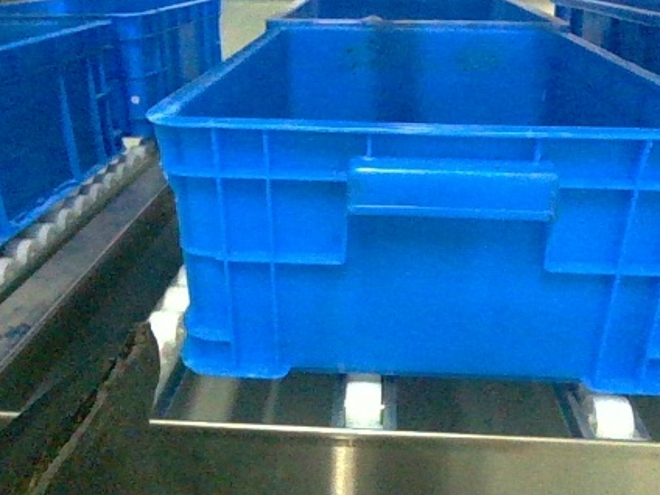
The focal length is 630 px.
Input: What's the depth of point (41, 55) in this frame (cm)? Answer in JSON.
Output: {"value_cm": 58.7}
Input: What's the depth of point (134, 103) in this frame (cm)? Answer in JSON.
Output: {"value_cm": 79.9}
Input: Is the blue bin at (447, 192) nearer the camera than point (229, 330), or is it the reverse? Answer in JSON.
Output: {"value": "blue bin at (447, 192)"}
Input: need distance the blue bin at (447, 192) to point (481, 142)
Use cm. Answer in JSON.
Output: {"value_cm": 3.0}
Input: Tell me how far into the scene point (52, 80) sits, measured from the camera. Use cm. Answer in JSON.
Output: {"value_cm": 61.5}
